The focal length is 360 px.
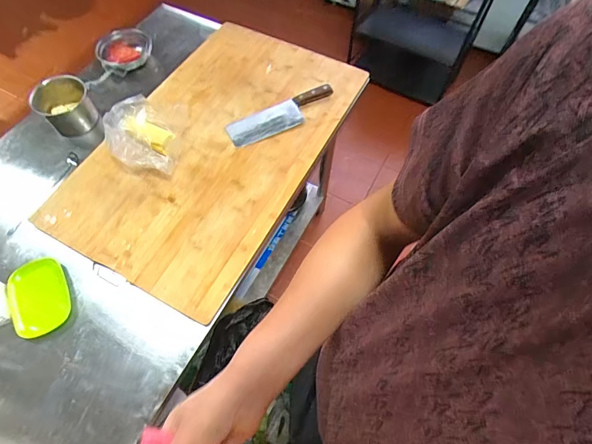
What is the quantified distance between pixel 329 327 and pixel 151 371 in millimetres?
472

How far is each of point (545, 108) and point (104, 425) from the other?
819mm

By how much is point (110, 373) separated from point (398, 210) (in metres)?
0.665

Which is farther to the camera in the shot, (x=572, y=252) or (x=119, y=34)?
(x=119, y=34)

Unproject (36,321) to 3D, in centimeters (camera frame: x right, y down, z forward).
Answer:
(-53.3, 20.4, 74.7)

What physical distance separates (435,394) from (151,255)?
0.701 metres

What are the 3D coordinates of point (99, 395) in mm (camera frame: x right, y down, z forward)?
(-372, 329, 689)

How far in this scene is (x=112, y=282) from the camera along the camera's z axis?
0.795 metres

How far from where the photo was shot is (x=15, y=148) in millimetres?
1002

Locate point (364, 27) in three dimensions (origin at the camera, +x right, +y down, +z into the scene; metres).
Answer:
(0.382, -1.083, 2.025)

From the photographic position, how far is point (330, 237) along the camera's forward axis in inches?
17.41

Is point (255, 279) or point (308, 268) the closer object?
point (308, 268)

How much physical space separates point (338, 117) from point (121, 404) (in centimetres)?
85.0

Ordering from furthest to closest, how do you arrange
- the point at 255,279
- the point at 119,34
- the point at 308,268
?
the point at 255,279 → the point at 119,34 → the point at 308,268

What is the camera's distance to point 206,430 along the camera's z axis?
0.367m

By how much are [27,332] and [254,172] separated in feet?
1.950

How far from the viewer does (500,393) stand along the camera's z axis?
23.4 cm

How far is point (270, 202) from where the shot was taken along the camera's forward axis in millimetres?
893

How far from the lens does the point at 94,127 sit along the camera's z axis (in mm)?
1060

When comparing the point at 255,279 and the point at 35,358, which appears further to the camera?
the point at 255,279

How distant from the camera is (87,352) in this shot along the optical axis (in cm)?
73.6

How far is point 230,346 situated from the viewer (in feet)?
3.418

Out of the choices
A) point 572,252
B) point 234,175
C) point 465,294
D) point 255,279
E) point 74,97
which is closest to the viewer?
point 572,252
